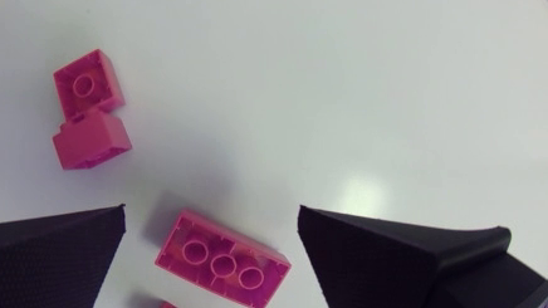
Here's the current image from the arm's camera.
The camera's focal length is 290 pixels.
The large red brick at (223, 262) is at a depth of 14 cm.
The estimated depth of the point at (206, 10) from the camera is 16 cm.
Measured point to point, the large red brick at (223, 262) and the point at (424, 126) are 16 cm apart.
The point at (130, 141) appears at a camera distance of 14 cm.
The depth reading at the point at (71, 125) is 12 cm.
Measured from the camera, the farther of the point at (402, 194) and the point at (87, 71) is the point at (402, 194).
